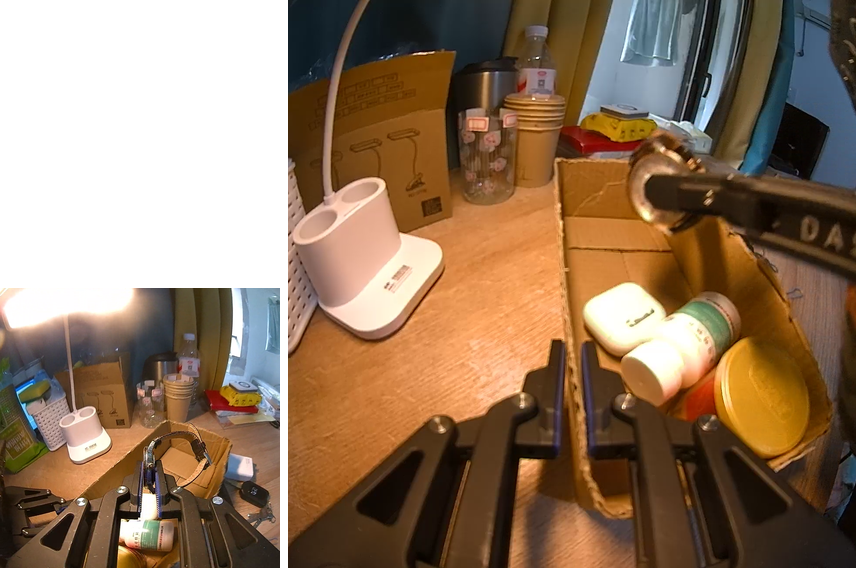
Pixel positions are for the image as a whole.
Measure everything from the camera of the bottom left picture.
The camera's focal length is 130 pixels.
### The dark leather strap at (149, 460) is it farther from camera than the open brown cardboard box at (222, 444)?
No

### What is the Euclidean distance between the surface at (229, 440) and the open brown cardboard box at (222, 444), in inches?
0.6 inches

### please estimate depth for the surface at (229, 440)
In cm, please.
17.4 centimeters

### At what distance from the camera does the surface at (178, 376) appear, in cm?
30.7 centimeters

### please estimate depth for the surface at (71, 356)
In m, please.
0.303 meters

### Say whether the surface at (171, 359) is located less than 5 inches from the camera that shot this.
No

